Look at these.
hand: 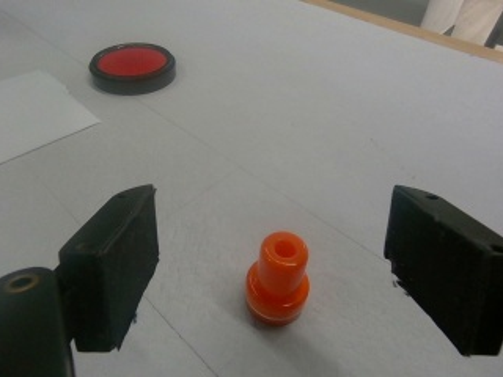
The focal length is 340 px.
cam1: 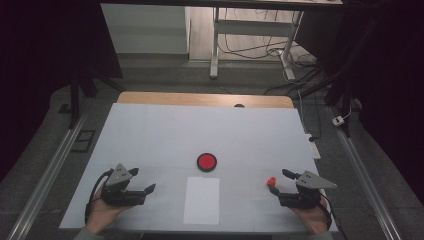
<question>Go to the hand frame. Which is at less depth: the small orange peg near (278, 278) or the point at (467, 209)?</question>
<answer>small orange peg near (278, 278)</answer>
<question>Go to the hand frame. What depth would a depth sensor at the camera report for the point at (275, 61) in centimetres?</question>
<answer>31.6</answer>
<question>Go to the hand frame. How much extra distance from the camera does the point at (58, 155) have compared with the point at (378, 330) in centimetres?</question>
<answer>6.5</answer>
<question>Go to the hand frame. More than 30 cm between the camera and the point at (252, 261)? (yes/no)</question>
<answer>No.</answer>
